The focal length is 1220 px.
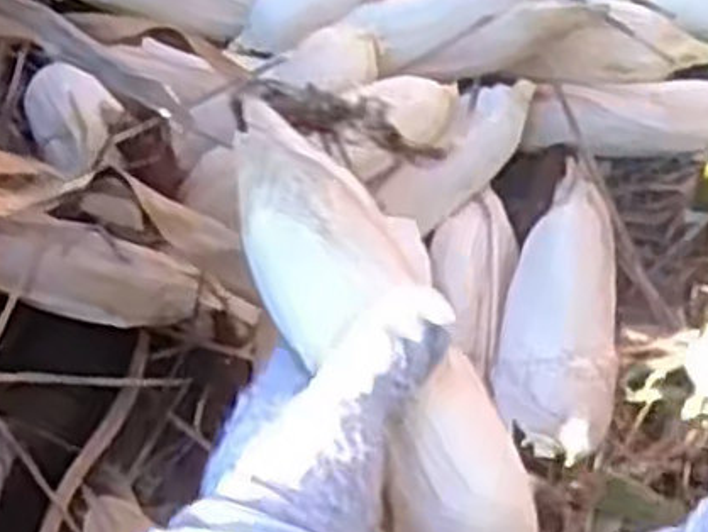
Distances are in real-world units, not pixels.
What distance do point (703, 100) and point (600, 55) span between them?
90mm

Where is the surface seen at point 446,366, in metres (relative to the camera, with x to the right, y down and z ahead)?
(0.033, 0.036, 0.439)

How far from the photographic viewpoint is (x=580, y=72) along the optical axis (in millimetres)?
895

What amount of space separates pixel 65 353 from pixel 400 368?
0.459 m

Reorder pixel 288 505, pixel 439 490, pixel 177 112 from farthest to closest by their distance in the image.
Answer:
1. pixel 177 112
2. pixel 439 490
3. pixel 288 505

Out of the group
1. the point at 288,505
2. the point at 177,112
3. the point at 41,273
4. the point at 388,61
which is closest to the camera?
the point at 288,505

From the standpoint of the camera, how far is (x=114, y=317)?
79.5cm

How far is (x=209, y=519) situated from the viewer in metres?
0.396

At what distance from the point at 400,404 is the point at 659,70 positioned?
55.0 cm

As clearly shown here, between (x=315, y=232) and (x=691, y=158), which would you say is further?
(x=691, y=158)

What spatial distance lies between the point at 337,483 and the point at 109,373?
45.9cm

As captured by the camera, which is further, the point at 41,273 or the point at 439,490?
the point at 41,273

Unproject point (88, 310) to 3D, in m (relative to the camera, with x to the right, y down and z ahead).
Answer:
(-0.173, 0.029, 0.807)

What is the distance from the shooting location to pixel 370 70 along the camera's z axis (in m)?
0.885

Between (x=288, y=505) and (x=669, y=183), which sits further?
(x=669, y=183)

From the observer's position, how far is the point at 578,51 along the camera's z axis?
88.8cm

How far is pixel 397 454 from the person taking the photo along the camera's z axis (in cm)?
42.9

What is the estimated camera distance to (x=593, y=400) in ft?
2.656

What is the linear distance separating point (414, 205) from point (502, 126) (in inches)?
3.63

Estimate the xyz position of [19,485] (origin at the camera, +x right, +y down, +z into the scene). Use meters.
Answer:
(-0.204, 0.134, 0.753)

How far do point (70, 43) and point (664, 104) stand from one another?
0.441 metres

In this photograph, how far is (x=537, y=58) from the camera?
0.889 meters

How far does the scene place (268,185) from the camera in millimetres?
478
